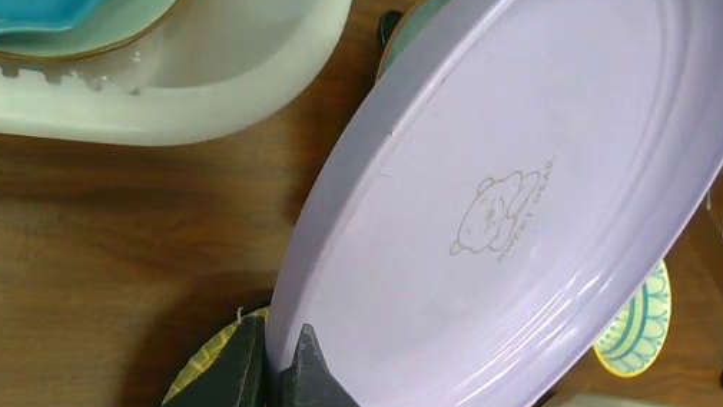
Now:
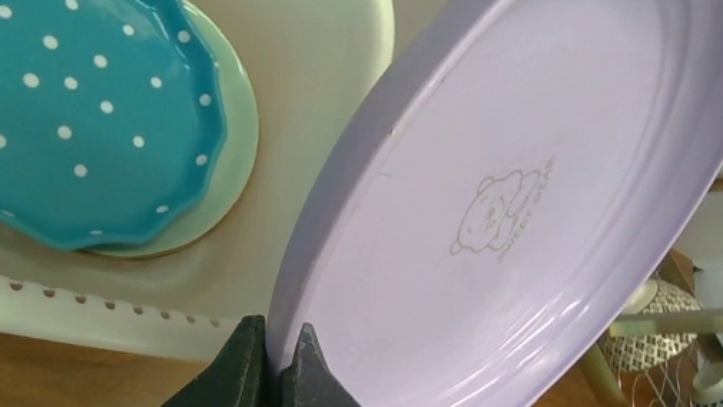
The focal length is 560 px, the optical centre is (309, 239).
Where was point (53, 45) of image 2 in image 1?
out of view
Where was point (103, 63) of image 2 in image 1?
out of view
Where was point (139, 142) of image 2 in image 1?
out of view
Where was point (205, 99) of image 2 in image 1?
out of view
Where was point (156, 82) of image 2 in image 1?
out of view
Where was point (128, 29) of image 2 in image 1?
out of view
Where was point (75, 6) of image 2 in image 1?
out of view
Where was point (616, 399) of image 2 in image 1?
hidden
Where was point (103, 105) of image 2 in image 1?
out of view
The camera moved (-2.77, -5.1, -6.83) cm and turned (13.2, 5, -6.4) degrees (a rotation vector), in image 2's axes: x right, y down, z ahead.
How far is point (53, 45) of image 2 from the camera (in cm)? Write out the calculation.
Match in image 1: out of view, so can't triangulate
Depth ≈ 32.1 cm
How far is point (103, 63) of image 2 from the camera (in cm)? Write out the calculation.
Match in image 1: out of view, so can't triangulate
Depth ≈ 34.0 cm
